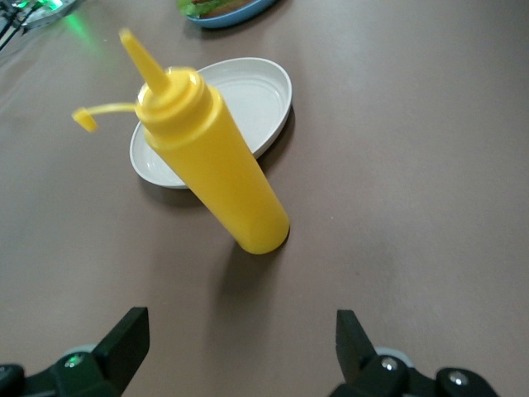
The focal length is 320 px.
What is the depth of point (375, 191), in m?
0.261
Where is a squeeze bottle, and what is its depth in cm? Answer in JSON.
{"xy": [192, 130], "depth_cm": 15.8}
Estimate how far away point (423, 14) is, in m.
0.373
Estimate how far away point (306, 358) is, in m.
0.208
